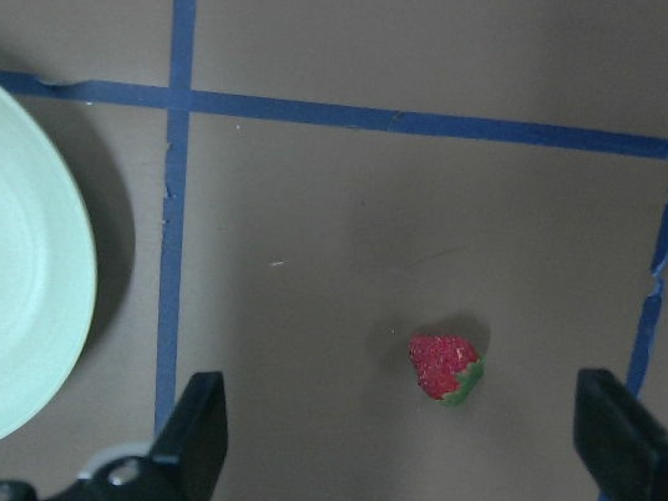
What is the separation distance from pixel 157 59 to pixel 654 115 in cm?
22.9

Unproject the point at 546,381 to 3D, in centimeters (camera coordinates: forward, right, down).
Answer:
(29.7, 10.9, 6.8)

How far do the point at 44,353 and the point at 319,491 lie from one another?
0.509 ft

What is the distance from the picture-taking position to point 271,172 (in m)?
0.274

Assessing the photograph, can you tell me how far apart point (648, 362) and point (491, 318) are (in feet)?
0.282

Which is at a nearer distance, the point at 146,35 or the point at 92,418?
the point at 146,35

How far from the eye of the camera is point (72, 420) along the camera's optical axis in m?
0.304

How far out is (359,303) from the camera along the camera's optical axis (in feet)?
0.946

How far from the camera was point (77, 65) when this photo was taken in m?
0.263

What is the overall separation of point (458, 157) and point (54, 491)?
0.271 m

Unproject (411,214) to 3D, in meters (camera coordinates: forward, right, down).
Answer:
(0.278, 0.037, -0.017)

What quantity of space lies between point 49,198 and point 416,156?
0.548 ft

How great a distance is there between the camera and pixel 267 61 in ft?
0.861

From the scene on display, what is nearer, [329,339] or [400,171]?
[400,171]

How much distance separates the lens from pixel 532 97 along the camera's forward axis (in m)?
0.264

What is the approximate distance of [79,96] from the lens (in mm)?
266

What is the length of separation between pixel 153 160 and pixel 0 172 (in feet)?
0.220

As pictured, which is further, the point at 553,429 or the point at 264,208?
the point at 553,429

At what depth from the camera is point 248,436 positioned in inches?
12.03

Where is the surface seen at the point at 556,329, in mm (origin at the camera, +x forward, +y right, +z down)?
(290, 112, 40)

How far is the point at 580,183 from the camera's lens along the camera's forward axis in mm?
273
